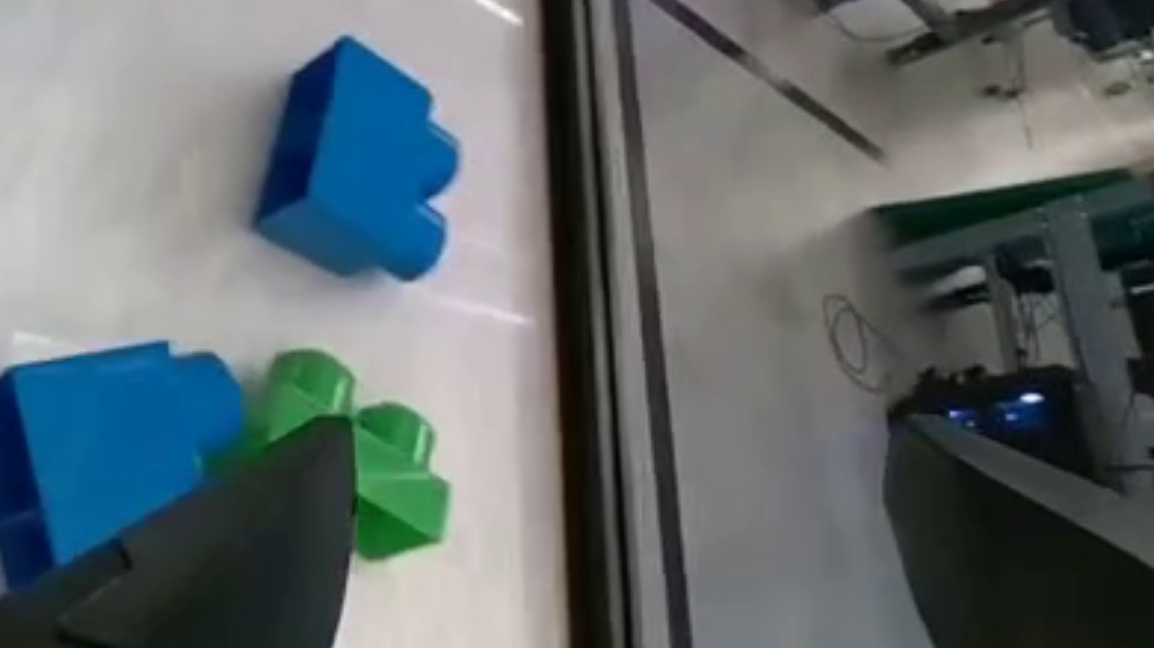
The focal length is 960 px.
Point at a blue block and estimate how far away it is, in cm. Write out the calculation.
Position in the image: (362, 164)
Edge pixels: (339, 274), (392, 65)
Size in the image = √((392 - 339)² + (274 - 65)²) = 216 px
Actual size ≈ 7.1 cm
Depth = focal length · actual size / size in the image = 960 · 7.1 / 216 = 31.6 cm
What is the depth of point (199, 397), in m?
0.240
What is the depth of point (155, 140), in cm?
28.4
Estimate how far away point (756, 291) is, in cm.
233.5
